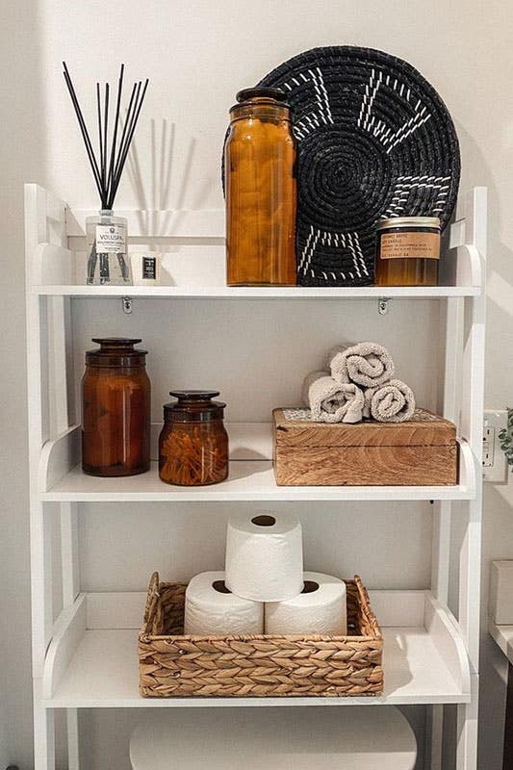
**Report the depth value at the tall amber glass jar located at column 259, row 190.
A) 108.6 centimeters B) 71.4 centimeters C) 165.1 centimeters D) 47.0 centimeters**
C) 165.1 centimeters

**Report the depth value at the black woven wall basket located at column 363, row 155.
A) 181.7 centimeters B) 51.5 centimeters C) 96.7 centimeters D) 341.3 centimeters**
A) 181.7 centimeters

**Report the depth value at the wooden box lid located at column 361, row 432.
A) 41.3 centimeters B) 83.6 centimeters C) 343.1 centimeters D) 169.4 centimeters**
D) 169.4 centimeters

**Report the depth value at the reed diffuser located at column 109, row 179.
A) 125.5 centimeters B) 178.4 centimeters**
B) 178.4 centimeters

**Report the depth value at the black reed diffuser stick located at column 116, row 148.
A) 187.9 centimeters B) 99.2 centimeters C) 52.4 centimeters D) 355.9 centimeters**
A) 187.9 centimeters

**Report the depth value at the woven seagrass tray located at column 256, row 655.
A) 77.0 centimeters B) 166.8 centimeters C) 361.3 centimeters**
B) 166.8 centimeters

